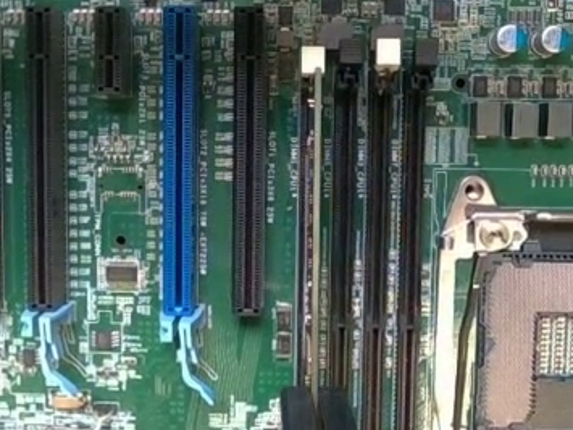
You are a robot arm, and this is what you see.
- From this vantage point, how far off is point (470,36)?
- 189 millimetres
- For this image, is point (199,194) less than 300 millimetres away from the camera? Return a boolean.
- True
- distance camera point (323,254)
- 196 millimetres
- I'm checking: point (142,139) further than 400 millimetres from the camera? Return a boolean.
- False
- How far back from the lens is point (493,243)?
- 193 millimetres
